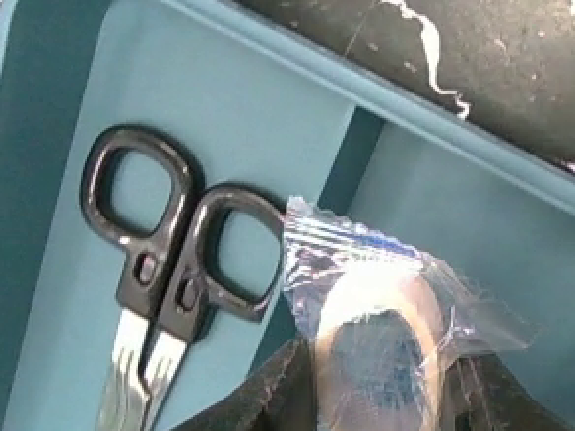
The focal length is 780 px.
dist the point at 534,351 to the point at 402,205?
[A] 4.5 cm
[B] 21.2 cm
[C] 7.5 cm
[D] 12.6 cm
A
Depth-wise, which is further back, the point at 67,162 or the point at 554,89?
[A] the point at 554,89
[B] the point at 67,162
B
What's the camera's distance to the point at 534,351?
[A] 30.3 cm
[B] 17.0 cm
B
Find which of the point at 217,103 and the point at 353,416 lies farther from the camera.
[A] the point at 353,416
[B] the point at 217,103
B
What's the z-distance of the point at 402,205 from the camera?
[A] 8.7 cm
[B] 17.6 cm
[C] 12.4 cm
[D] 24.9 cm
B
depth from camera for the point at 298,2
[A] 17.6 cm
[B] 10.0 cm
A
